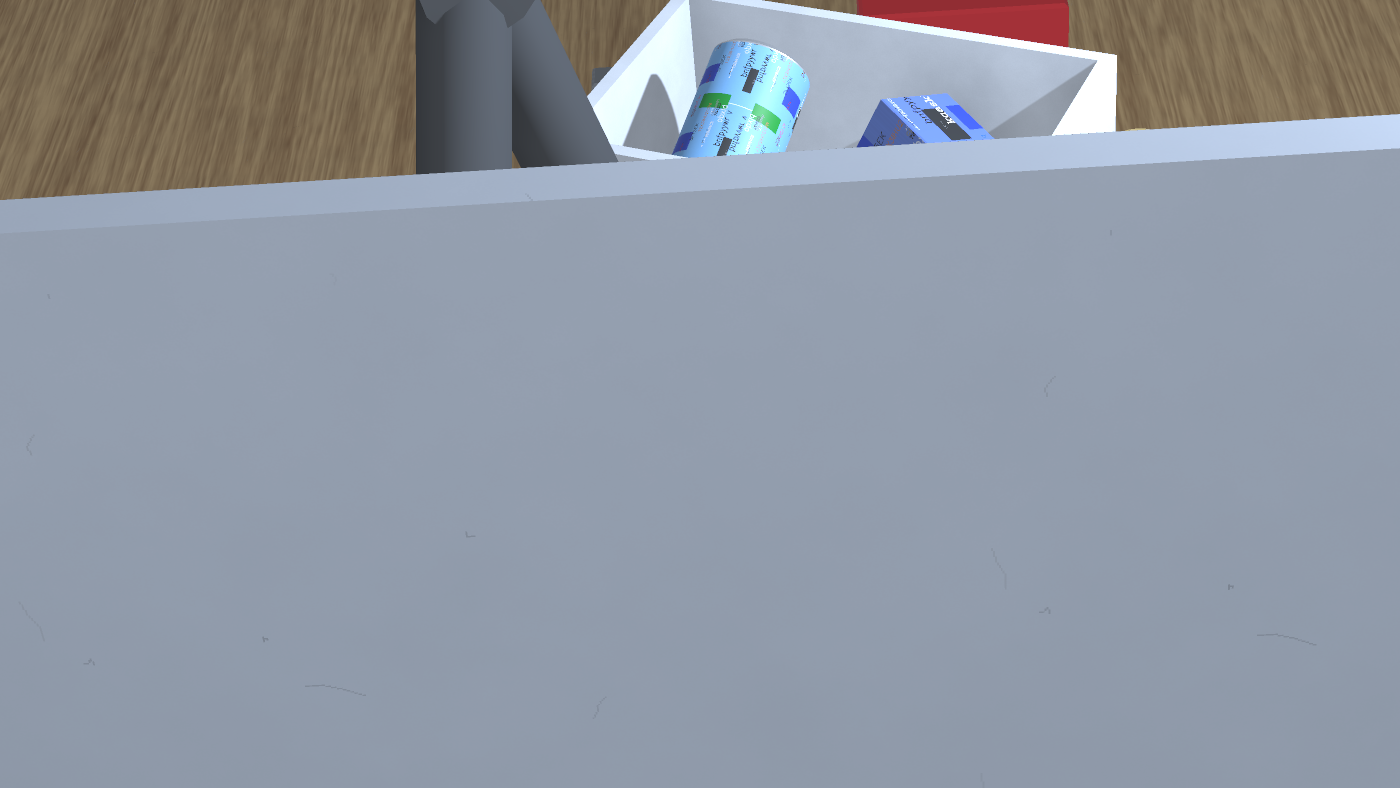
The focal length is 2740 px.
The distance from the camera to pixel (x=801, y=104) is 5.7ft.
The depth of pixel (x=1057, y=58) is 5.7ft.
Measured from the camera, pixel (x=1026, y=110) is 5.8ft away.
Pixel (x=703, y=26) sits 6.0ft from the camera.
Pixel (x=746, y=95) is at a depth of 5.6ft.
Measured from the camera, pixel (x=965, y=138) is 5.7ft away.
